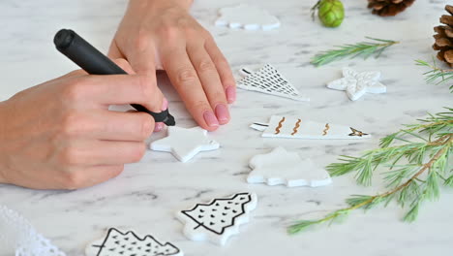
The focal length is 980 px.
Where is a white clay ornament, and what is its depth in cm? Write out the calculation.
Pixel: (307, 129)
Edge pixels: (251, 125), (370, 135)
Span in the image = √((370 - 251)² + (135 - 125)²) = 119 px
True span ≈ 10.3 cm
Depth = focal length · true span / span in the image = 980 · 10.3 / 119 = 84.8 cm
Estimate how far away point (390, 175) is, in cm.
78.5
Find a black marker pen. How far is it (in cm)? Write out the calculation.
Pixel: (98, 65)
Edge pixels: (56, 33), (173, 125)
Span in the image = √((173 - 56)² + (125 - 33)²) = 149 px
True span ≈ 11.4 cm
Depth = focal length · true span / span in the image = 980 · 11.4 / 149 = 75.0 cm
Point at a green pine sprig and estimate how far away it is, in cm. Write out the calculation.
Pixel: (353, 50)
Edge pixels: (311, 61), (399, 42)
Span in the image = √((399 - 311)² + (61 - 42)²) = 90 px
True span ≈ 8.9 cm
Depth = focal length · true span / span in the image = 980 · 8.9 / 90 = 96.9 cm
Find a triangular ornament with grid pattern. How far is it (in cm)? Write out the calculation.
Pixel: (269, 83)
Edge pixels: (241, 72), (309, 98)
Span in the image = √((309 - 241)² + (98 - 72)²) = 73 px
True span ≈ 6.8 cm
Depth = focal length · true span / span in the image = 980 · 6.8 / 73 = 91.3 cm
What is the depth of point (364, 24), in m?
1.02
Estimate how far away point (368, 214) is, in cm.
75.5
